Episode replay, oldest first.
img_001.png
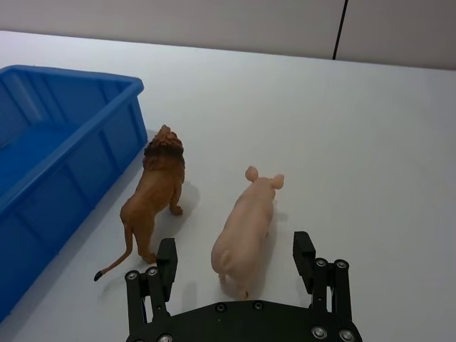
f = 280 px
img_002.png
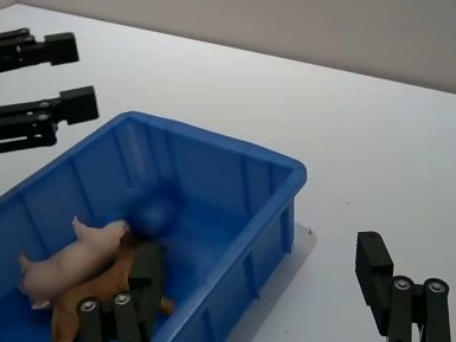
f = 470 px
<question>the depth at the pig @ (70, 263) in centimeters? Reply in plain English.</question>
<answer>It's 32.6 cm away.</answer>
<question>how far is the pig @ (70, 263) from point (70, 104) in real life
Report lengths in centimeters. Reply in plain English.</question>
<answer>I'd say 12.7 cm.</answer>
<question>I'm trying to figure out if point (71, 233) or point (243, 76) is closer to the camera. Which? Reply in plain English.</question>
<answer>Point (71, 233) is the nearer one.</answer>
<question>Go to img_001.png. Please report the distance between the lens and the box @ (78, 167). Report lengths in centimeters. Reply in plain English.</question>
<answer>It's about 22.4 cm away.</answer>
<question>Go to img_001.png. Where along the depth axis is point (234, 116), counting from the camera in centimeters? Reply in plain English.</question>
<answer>35.5 cm.</answer>
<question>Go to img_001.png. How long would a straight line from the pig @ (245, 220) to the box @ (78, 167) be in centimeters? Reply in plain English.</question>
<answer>I get 14.1 cm.</answer>
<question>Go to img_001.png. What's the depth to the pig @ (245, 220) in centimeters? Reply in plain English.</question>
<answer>Roughly 18.5 cm from the viewpoint.</answer>
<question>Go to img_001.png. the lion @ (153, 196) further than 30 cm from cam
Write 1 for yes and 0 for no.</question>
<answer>0</answer>
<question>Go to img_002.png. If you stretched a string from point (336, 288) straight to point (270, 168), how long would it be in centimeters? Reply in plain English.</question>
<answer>Roughly 9.5 cm in a straight line.</answer>
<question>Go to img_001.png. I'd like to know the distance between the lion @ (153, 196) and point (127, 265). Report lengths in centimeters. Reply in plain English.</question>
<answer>Approximately 6.1 cm.</answer>
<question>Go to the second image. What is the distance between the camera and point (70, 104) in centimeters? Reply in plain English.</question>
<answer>24.9 cm from the camera.</answer>
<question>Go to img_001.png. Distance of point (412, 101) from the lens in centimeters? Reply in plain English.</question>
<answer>I'd estimate 35.9 cm.</answer>
